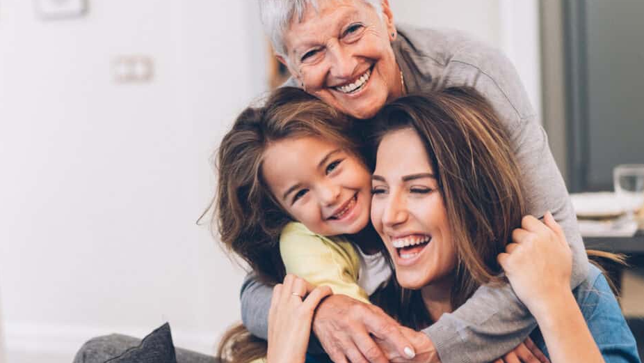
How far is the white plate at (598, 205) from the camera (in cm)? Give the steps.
Endpoints: (572, 205), (626, 205)
Actual size: about 16.7 cm
Size in pixels = 626 - 572 = 54 px
Focal length: about 870 px
Distance from the camera = focal length * actual size / size in pixels = 870 * 16.7 / 54 = 269.1 cm
